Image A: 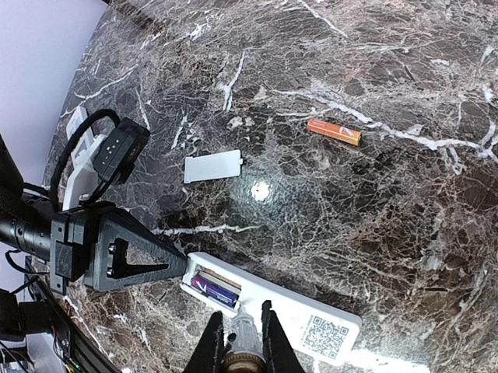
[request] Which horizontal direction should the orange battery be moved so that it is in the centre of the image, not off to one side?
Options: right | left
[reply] left
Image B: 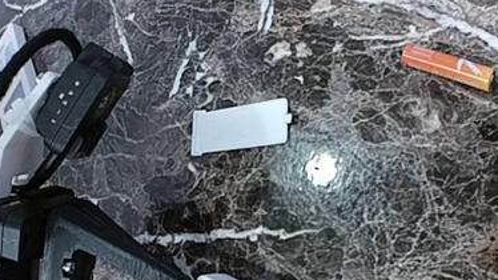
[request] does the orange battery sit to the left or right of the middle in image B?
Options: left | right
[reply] right
